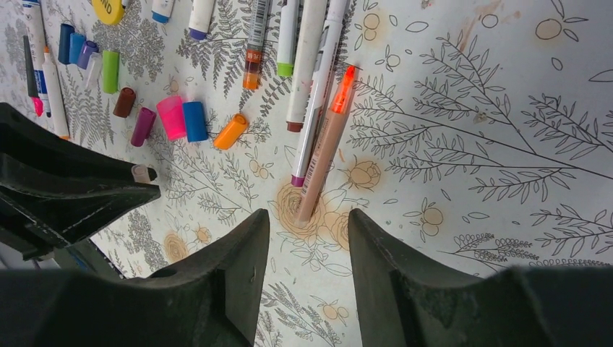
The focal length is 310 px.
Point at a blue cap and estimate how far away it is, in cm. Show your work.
Position in the image: (192, 108)
Opposite edges: (192, 102), (198, 140)
Span in pixels = √((198 − 192)² + (140 − 102)²) = 38 px
True span ≈ 2.9 cm
Distance = focal length × true span / span in pixels = 310 × 2.9 / 38 = 23.7 cm
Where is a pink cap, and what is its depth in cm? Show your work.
Position in the image: (171, 105)
Opposite edges: (167, 97), (180, 137)
Span in pixels = √((180 − 167)² + (137 − 97)²) = 42 px
True span ≈ 3.3 cm
Distance = focal length × true span / span in pixels = 310 × 3.3 / 42 = 24.4 cm
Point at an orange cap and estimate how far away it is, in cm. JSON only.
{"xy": [237, 126], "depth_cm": 22.2}
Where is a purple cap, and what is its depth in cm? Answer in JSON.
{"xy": [145, 121], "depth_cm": 28.1}
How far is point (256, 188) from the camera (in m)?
0.236
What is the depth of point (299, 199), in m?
0.205
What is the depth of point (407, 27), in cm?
15.6
